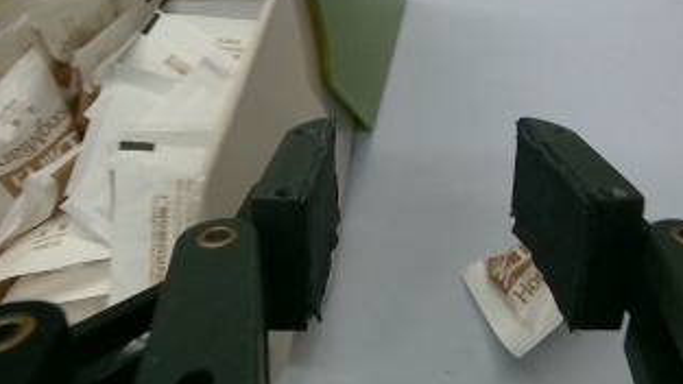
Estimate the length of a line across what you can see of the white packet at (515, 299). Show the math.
True span ≈ 3.4 cm
Edges: (491, 258), (540, 341)
Span in the image = sqrt((540 - 491)^2 + (341 - 258)^2) = 96 px
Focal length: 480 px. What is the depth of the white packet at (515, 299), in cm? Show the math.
Depth = focal length * true span / span in the image = 480 * 3.4 / 96 = 17.0 cm
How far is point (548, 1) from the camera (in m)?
0.297
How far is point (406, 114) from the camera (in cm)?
25.2
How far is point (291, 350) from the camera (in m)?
0.182
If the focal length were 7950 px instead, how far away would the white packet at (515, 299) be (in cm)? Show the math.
Depth = focal length * true span / span in the image = 7950 * 3.4 / 96 = 281.6 cm
